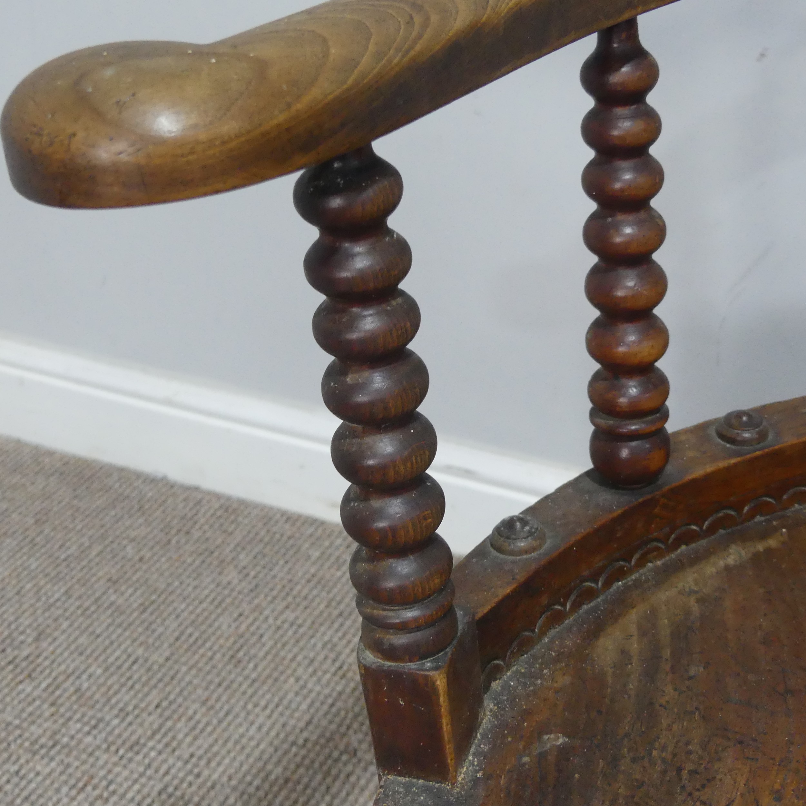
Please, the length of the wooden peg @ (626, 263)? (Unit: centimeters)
19.0
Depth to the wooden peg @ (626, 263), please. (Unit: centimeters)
64.4
